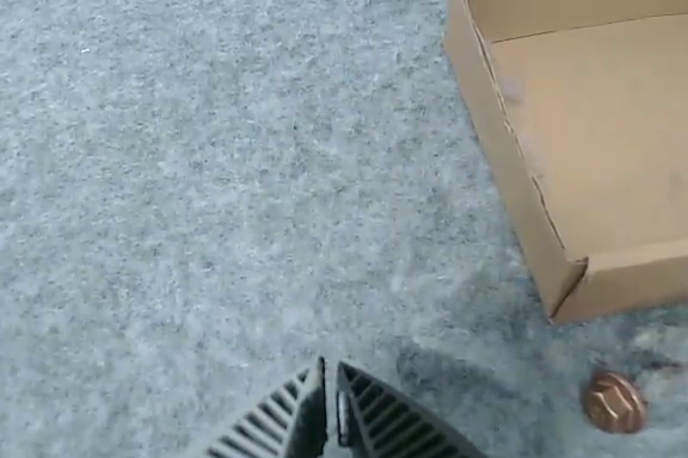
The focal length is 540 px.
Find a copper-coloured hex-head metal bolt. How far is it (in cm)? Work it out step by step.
Location: (612, 400)
Edges: (613, 372), (613, 432)
Size in pixels = 432 - 372 = 60 px
Physical size ≈ 1.9 cm
Depth = focal length × physical size / size in pixels = 540 × 1.9 / 60 = 17.1 cm
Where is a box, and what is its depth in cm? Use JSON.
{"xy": [616, 110], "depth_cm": 23.1}
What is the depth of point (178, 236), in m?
0.214
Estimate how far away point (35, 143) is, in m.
0.240
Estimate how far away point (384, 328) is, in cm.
19.2
